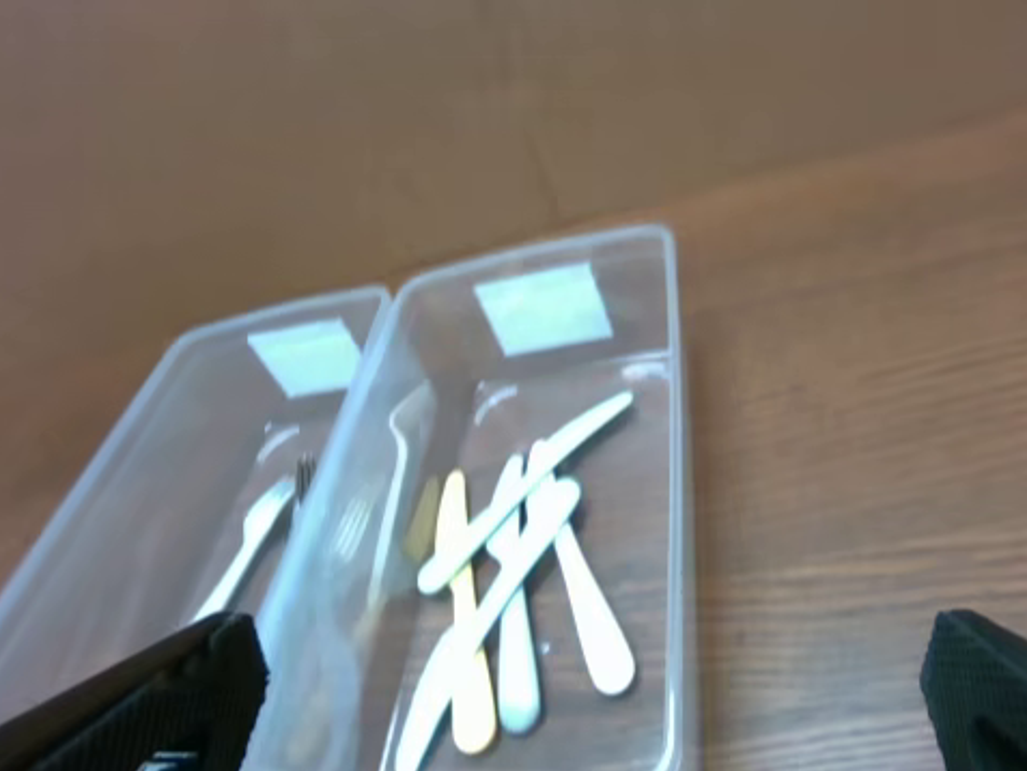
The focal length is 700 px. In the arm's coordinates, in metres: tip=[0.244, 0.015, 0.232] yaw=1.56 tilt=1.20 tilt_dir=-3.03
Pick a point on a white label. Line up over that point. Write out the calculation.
White label: at (545, 311)
Spot straight below the gripper: below the picture
Offset right in the picture ≈ -0.092 m
Offset up in the picture ≈ 0.322 m
Picture right, in the arm's axes = (cos(yaw), sin(yaw)) = (cos(1.56), sin(1.56)) = (0.011, 1.000)
Picture up, in the arm's axes = (-sin(yaw), cos(yaw)) = (-1.000, 0.011)
Move = offset right · picture right + offset up · picture up = -0.092 · (0.011, 1.000) + 0.322 · (-1.000, 0.011) = (-0.323, -0.088) m
Target = tip + move = (0.244, 0.015) + (-0.323, -0.088) = (-0.079, -0.073) m
Length of the move = √((-0.323)² + (-0.088)²) = 0.335 m
Lined up already (within 0.02 m)? 0.335 ≥ 0.02, so no
